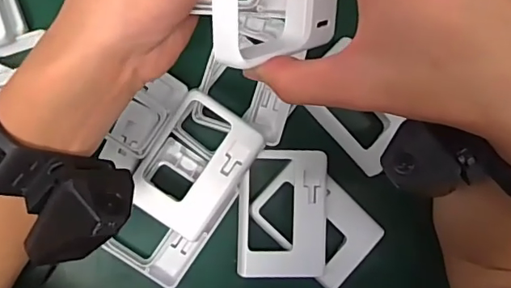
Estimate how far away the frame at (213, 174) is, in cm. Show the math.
Opposite edges: (231, 111), (157, 219)
Actual size ≈ 9.3 cm
Size in the image = √((231 - 157)² + (219 - 111)²) = 131 px
Focal length ≈ 510 px
Depth = focal length × actual size / size in the image = 510 × 9.3 / 131 = 36.2 cm
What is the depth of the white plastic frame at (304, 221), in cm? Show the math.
Opposite edges: (281, 150), (281, 277)
Actual size ≈ 9.4 cm
Size in the image = 277 - 150 = 127 px
Depth = focal length × actual size / size in the image = 510 × 9.4 / 127 = 37.7 cm
